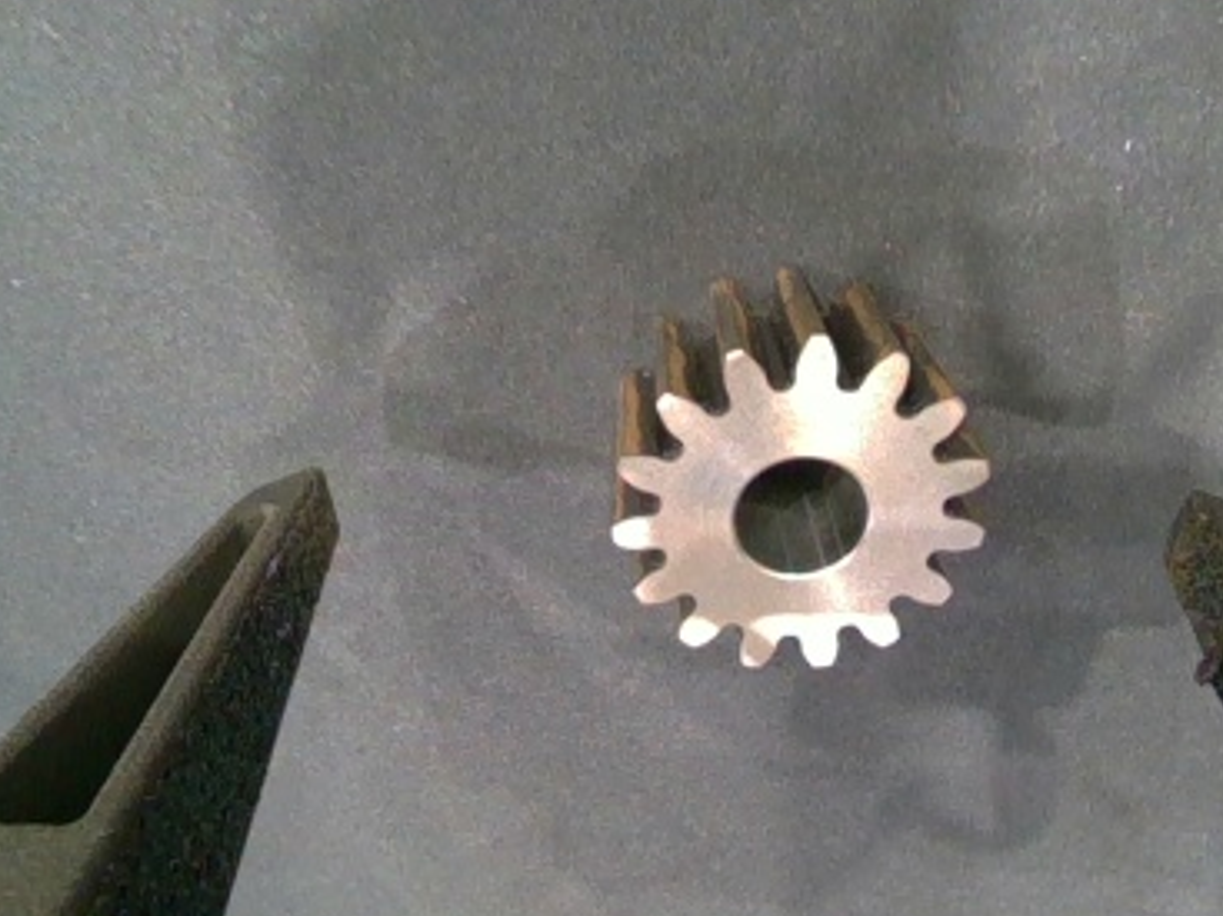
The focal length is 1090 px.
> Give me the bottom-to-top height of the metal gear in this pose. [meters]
0.025 m
